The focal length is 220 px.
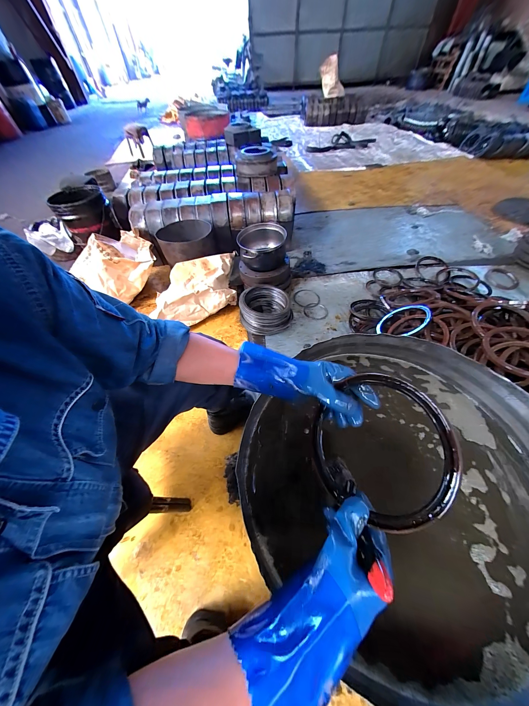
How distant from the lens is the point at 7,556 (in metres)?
0.170

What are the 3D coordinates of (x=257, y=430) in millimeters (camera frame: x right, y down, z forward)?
(-15, 172, 497)

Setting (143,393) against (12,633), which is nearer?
(12,633)

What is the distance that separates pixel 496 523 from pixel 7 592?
647mm

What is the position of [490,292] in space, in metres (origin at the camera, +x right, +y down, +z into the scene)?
(1.175, -0.314, 1.169)

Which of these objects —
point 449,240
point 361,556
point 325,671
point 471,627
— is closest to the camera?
point 325,671

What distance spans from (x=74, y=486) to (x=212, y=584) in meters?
0.593

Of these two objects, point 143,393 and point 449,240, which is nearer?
point 143,393

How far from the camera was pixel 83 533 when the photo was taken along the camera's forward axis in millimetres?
219

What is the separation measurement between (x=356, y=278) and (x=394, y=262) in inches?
14.51

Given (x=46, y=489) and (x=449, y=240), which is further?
(x=449, y=240)

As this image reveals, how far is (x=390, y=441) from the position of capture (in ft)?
1.569

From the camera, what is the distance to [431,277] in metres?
1.260

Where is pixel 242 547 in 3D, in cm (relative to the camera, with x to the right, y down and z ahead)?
(-6.1, 53.2, 61.6)

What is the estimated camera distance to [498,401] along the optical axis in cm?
48.0

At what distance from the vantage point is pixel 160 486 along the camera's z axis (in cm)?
70.9

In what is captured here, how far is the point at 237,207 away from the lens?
53.06 inches

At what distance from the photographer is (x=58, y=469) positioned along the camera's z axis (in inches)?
8.17

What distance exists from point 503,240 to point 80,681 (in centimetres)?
254.3

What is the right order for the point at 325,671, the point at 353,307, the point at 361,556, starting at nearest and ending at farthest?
the point at 325,671 → the point at 361,556 → the point at 353,307

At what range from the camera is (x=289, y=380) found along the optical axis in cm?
36.7

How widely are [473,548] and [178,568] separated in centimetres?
66.8

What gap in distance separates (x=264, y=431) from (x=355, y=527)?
246 mm
